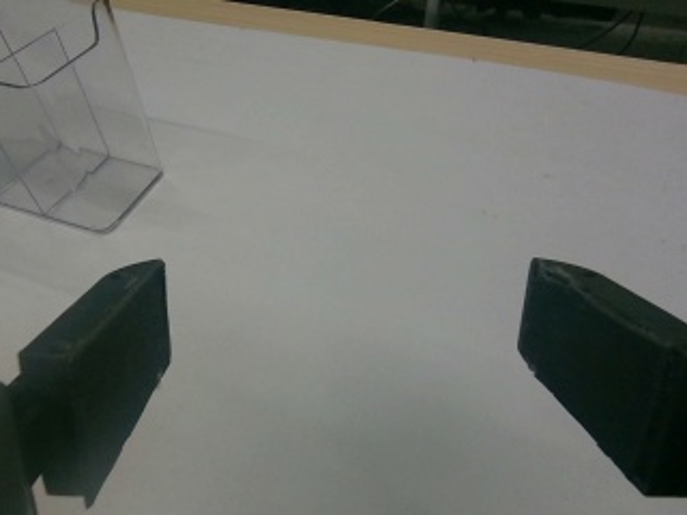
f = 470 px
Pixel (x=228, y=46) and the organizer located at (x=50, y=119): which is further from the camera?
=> Pixel (x=228, y=46)
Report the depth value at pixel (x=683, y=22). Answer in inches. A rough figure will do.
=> 62 in
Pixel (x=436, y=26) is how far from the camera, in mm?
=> 1524 mm
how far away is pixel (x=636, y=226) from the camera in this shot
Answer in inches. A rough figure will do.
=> 10 in
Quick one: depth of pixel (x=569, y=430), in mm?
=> 181 mm
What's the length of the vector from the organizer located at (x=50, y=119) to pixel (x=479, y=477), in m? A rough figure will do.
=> 0.22 m
